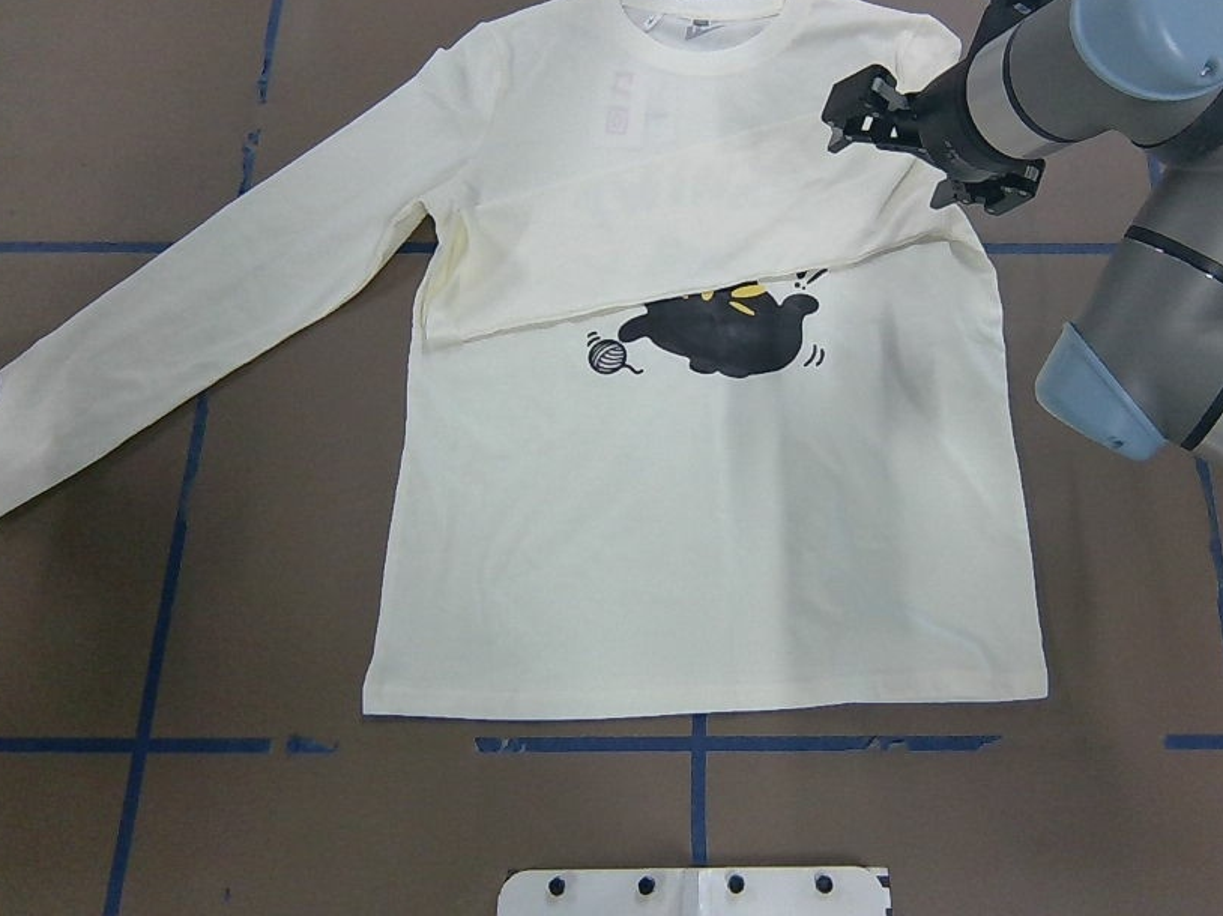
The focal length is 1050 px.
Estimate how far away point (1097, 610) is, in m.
0.794
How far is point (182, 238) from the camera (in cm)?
89.6
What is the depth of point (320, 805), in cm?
74.0
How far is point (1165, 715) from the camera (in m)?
0.768
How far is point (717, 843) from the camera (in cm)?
73.6
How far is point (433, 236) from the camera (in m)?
0.893
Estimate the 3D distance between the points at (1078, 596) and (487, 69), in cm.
67.7
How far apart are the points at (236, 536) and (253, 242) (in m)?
0.254
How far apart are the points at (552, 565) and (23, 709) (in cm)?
39.1
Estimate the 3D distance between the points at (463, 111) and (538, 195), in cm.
10.9
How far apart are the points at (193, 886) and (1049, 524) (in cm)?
66.7
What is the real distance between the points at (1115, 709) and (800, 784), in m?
0.238
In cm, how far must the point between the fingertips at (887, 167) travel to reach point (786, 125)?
17.9
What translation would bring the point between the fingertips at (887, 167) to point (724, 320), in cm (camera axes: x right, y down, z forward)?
-12.2, 11.0, 8.9
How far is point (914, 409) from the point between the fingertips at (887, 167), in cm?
19.5
